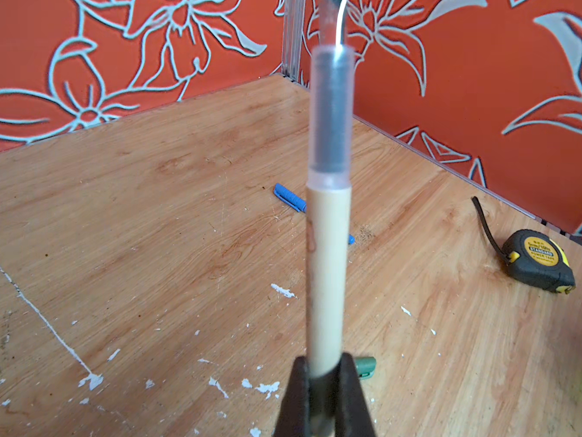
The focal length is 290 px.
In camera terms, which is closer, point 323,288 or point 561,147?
point 323,288

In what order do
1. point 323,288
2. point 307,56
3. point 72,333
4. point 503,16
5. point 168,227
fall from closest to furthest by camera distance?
point 323,288, point 72,333, point 168,227, point 503,16, point 307,56

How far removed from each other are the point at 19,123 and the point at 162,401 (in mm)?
454

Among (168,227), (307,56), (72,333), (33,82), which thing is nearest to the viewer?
(72,333)

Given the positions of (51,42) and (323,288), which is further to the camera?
(51,42)

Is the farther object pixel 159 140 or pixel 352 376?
pixel 159 140

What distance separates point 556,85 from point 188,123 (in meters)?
0.605

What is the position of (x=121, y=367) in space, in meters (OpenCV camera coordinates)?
(-0.144, 0.119, 0.273)

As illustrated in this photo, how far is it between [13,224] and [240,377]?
1.027 feet

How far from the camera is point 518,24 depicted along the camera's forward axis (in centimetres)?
40.7

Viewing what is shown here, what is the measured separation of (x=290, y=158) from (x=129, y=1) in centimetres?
34.2

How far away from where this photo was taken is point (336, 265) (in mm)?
74

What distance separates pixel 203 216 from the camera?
1.286 feet

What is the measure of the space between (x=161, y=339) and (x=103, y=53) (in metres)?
0.443

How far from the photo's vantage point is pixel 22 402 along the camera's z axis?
25.5cm

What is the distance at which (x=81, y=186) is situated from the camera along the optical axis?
41.2 cm

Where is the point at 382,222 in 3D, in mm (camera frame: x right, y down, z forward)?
(132, 5, 407)

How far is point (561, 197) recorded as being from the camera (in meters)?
0.466

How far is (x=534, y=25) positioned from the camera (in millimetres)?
394

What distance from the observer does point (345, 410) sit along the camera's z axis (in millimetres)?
73

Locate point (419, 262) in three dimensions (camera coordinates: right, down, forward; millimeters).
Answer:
(167, 52, 366)

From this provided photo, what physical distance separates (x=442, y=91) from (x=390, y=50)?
132mm

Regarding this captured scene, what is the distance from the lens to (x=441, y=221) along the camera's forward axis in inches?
16.40
